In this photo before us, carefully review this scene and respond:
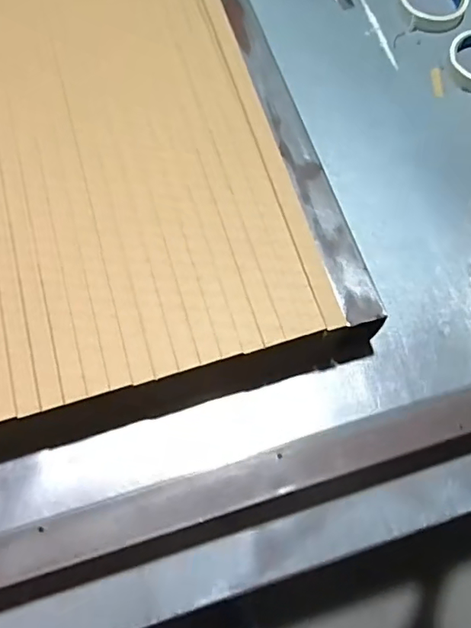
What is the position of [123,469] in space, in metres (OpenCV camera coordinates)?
(-0.106, 0.147, 0.508)

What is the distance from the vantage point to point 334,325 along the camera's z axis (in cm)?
46.1

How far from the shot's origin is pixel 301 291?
0.468 m

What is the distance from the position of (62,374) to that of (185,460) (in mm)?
149

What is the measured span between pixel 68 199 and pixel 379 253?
32.4cm

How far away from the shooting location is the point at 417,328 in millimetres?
547

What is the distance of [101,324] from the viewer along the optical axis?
0.460 meters

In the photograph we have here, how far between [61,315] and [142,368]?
0.282 feet

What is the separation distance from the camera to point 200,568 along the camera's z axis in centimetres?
47.1

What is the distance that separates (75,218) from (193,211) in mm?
110

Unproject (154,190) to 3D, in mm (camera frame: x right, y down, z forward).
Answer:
(-78, -119, 508)

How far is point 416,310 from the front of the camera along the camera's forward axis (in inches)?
21.72

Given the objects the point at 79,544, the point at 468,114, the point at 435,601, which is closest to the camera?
the point at 79,544

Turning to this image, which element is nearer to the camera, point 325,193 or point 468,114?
point 325,193

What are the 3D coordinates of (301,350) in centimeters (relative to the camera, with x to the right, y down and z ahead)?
(6.6, 3.7, 53.0)

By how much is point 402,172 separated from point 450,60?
0.180m

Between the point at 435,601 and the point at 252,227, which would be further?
the point at 435,601

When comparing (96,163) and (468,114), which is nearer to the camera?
(96,163)

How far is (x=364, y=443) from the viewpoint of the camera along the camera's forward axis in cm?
44.1

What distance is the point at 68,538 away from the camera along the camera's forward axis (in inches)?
15.88

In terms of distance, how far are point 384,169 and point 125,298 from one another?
1.120 ft

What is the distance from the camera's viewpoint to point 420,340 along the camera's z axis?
543mm

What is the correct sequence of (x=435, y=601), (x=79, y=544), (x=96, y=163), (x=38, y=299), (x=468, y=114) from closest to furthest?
(x=79, y=544) → (x=38, y=299) → (x=96, y=163) → (x=468, y=114) → (x=435, y=601)
